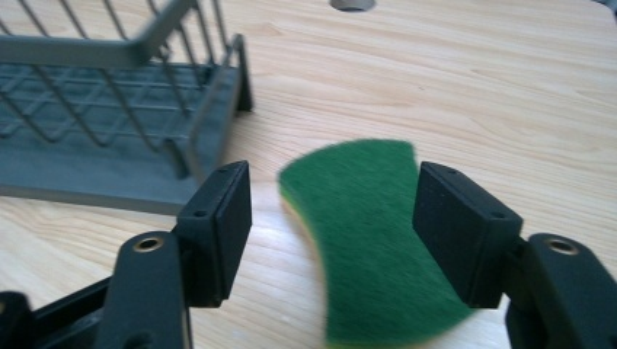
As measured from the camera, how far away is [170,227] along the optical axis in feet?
0.574

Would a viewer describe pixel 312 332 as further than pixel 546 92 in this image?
No

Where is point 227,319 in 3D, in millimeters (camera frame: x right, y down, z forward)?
(-37, 67, 145)

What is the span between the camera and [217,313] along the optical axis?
0.147m

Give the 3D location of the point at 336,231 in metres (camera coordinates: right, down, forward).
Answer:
(0.013, 0.025, 0.139)

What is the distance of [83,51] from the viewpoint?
0.104 m

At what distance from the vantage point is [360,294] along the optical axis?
0.404 feet

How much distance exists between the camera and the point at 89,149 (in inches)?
7.37

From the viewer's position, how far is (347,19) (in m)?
0.318

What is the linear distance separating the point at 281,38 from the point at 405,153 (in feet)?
0.619

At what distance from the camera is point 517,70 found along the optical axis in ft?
0.852

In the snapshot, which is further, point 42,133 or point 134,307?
point 42,133

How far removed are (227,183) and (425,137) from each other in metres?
0.166

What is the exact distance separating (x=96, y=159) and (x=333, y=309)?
0.521 feet

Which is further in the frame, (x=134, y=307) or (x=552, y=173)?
(x=552, y=173)

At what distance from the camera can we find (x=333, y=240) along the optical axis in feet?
0.449

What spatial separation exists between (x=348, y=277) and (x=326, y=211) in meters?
0.032
